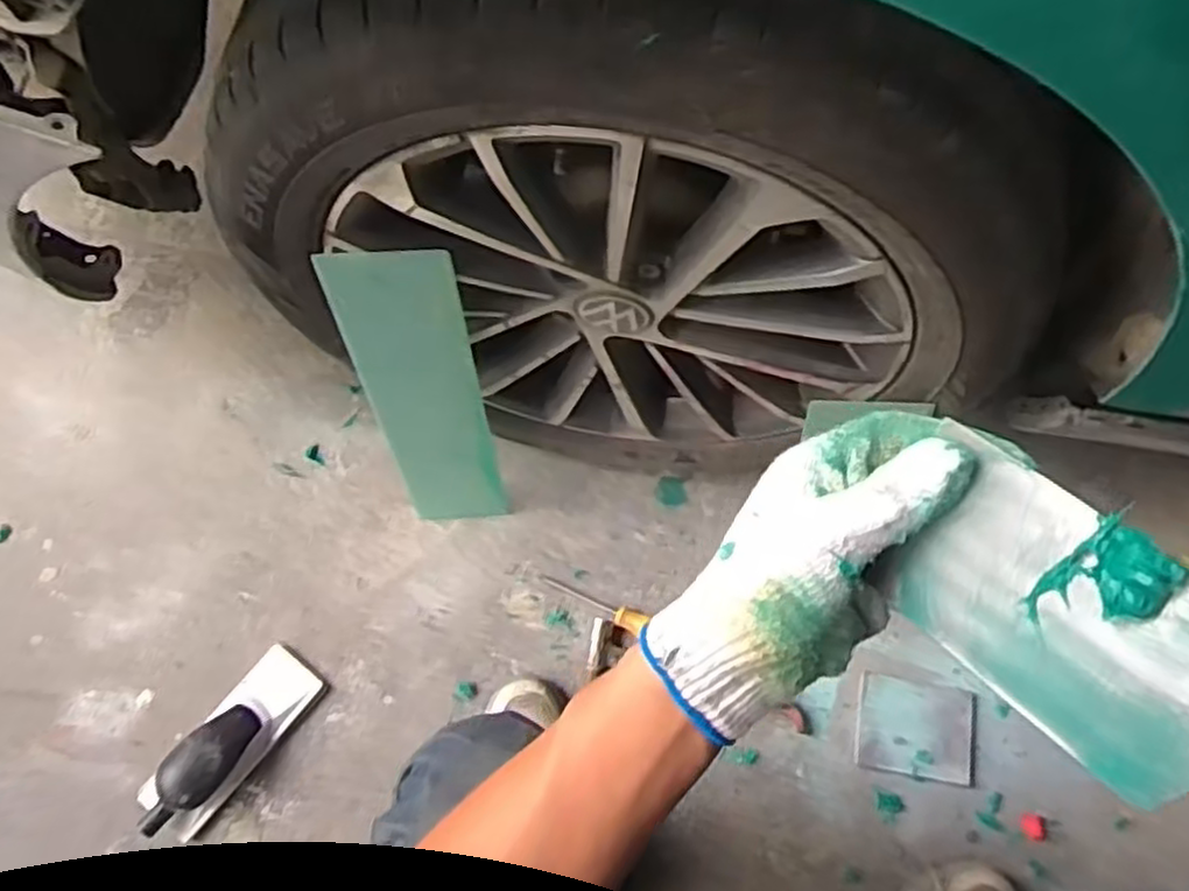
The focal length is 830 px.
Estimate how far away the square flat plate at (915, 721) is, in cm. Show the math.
Edge pixels: (856, 727), (974, 727)
True size ≈ 12.7 cm
Size in pixels = 974 - 856 = 118 px
Distance = focal length * true size / size in pixels = 830 * 12.7 / 118 = 89.3 cm
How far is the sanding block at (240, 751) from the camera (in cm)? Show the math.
Edge pixels: (305, 658), (144, 837)
True size ≈ 24.7 cm
Size in pixels = sqrt((305 - 144)^2 + (837 - 658)^2) = 241 px
Distance = focal length * true size / size in pixels = 830 * 24.7 / 241 = 85.1 cm
